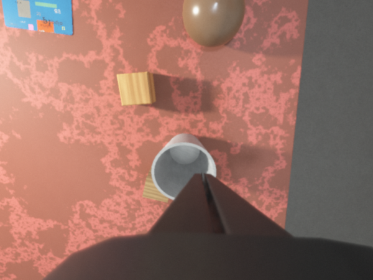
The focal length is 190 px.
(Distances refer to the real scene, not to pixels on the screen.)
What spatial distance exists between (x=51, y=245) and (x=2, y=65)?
12.10 inches

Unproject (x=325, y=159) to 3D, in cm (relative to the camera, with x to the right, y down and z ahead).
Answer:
(83.8, 11.9, 116.7)

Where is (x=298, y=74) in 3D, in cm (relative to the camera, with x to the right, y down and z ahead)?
(15.0, -8.7, 26.1)

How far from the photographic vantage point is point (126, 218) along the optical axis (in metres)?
0.328

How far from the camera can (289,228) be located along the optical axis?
1309mm

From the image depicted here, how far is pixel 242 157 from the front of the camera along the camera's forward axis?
0.295 meters

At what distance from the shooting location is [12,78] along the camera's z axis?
10.42 inches

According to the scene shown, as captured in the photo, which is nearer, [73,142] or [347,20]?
[73,142]

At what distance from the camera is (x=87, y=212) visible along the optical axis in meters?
0.325

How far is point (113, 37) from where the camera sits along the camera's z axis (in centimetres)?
25.0

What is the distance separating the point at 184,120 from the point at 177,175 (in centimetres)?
7.8

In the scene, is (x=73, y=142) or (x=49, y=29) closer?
(x=49, y=29)

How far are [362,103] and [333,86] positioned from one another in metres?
0.195

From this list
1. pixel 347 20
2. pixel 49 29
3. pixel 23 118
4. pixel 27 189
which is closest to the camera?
pixel 49 29

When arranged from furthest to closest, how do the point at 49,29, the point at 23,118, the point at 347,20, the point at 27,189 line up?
the point at 347,20
the point at 27,189
the point at 23,118
the point at 49,29

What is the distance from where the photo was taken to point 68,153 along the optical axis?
11.62 inches

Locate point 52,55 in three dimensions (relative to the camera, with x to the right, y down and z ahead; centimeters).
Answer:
(-17.8, -11.2, 25.6)

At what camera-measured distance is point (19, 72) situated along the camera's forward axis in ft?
0.861

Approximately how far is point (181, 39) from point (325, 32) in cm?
108.7

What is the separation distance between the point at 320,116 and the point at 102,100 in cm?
119.9

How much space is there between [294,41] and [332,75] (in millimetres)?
1031

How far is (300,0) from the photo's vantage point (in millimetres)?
237

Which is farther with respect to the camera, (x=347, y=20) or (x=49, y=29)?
(x=347, y=20)
